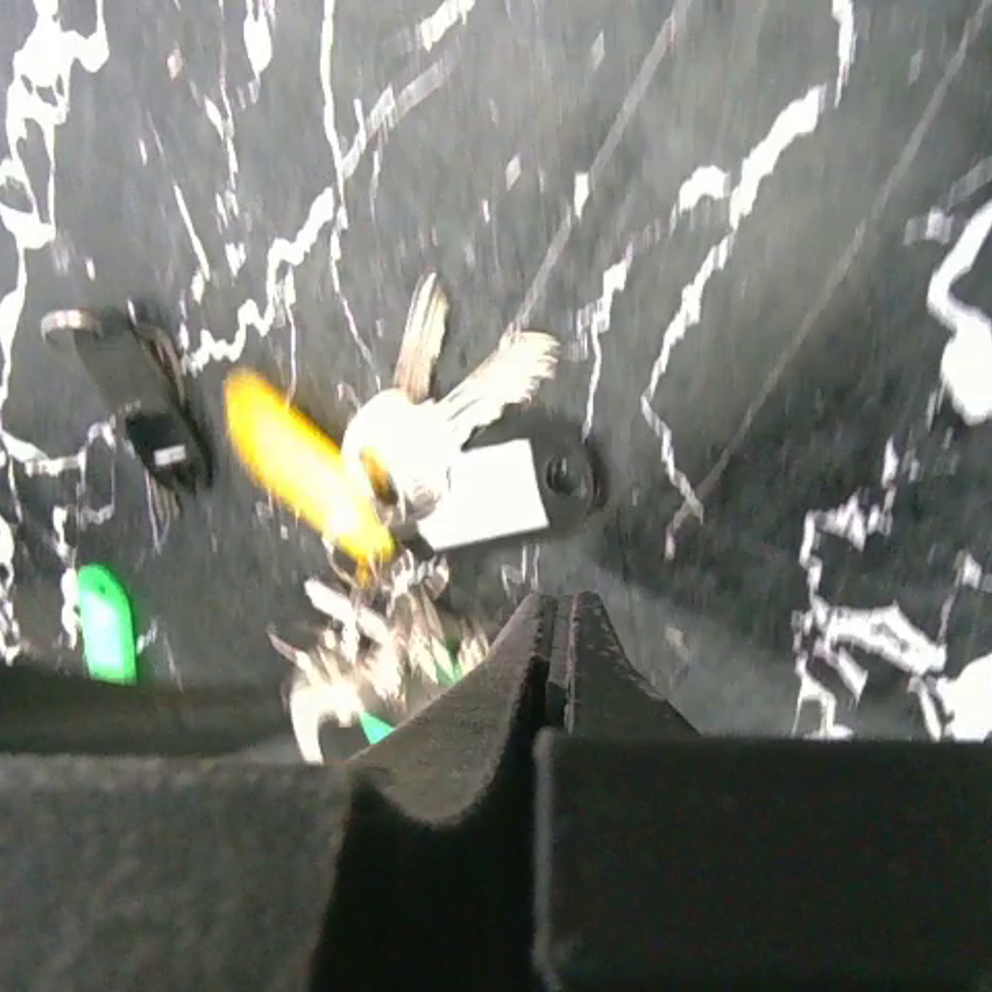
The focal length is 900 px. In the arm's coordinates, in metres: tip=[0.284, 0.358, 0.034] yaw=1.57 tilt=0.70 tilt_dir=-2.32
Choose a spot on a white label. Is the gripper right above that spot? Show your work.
White label: at (490, 507)
Where the gripper would land: (608, 570)
Offset right in the image: about -0.026 m
Offset up in the image: about 0.007 m
Image right, in the arm's axes = (cos(yaw), sin(yaw)) = (cos(1.57), sin(1.57)) = (0.001, 1.000)
Image up, in the arm's axes = (-sin(yaw), cos(yaw)) = (-1.000, 0.001)
Move = offset right * image right + offset up * image up = -0.026 * (0.001, 1.000) + 0.007 * (-1.000, 0.001) = (-0.007, -0.026) m
Goal = tip + move = (0.284, 0.358) + (-0.007, -0.026) = (0.277, 0.332) m
Distance to move = sqrt((-0.007)^2 + (-0.026)^2) = 0.027 m
Lined up (within 0.02 m)? 0.027 >= 0.02, so no
